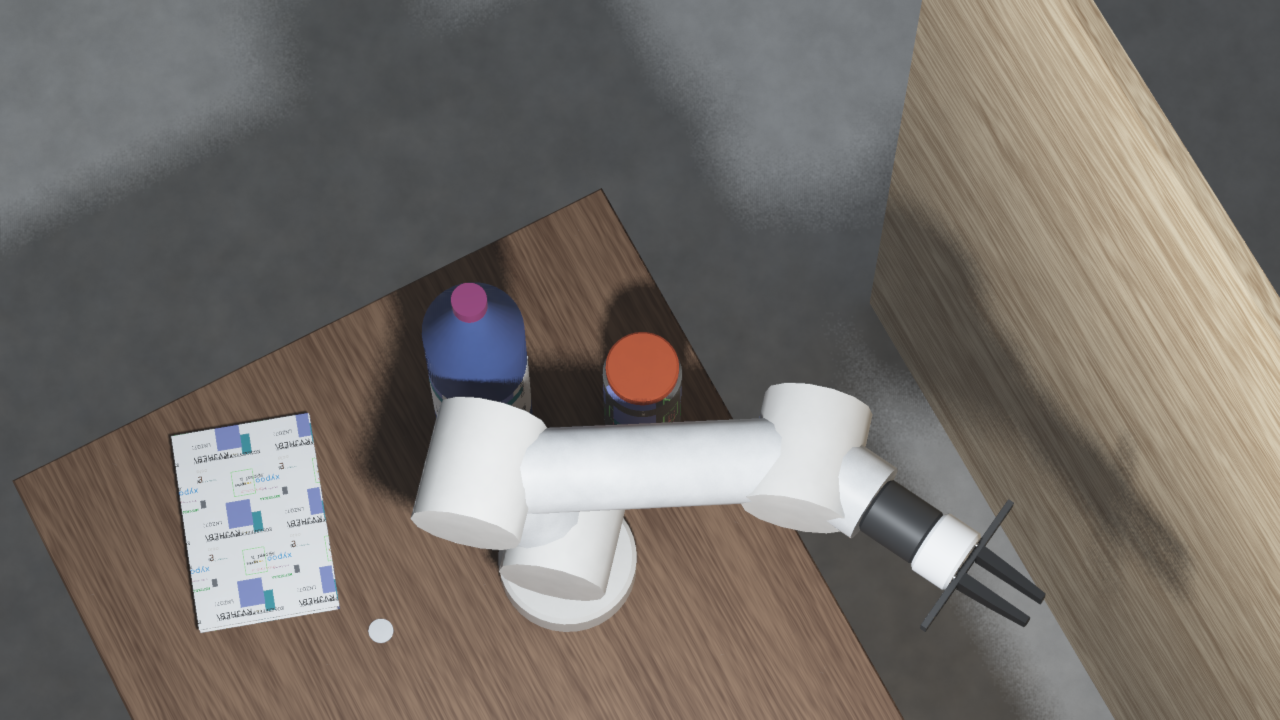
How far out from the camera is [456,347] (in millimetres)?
3088

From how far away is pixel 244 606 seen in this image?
3275 millimetres

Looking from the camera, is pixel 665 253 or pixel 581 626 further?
pixel 665 253

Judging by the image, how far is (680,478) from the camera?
3081mm

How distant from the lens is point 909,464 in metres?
4.167

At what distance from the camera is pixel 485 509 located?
3026 millimetres

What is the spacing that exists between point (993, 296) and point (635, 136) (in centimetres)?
72.9

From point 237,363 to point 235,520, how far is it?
0.922 meters

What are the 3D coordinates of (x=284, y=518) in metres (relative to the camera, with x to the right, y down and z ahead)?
(-0.321, 0.143, 3.301)

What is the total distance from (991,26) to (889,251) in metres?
0.780

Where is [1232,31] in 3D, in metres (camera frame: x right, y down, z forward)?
(0.704, -0.390, 4.340)

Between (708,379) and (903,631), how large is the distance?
0.835m

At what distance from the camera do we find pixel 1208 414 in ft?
10.514

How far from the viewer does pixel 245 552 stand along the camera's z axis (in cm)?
329.1

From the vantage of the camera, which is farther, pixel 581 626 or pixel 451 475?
pixel 581 626

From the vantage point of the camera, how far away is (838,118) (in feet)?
14.122

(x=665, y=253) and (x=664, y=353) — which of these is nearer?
(x=664, y=353)
